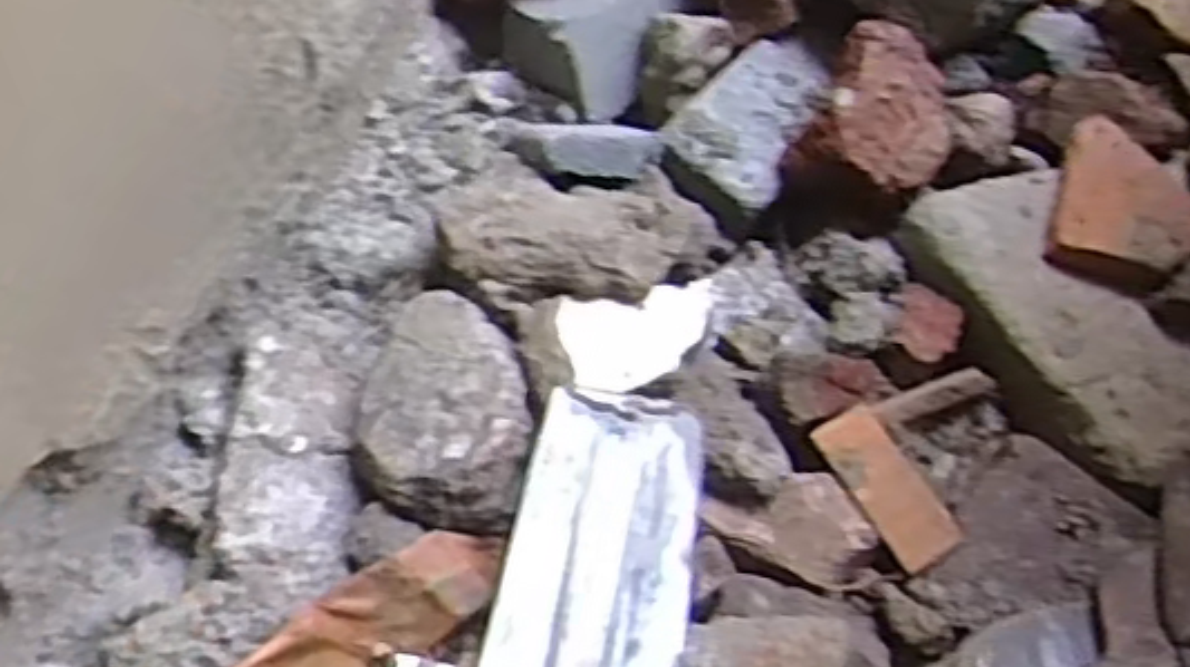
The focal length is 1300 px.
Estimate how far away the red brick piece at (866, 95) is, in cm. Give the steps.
Endpoints: (907, 28), (841, 164)
Actual size ~ 8.8 cm
Apparent size = sqrt((907 - 841)**2 + (164 - 28)**2) = 151 px
Depth = focal length * actual size / apparent size = 1300 * 8.8 / 151 = 75.8 cm
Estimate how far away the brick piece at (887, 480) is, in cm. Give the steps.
Endpoints: (838, 415), (939, 560)
Actual size ~ 9.2 cm
Apparent size = sqrt((939 - 838)**2 + (560 - 415)**2) = 177 px
Depth = focal length * actual size / apparent size = 1300 * 9.2 / 177 = 67.6 cm
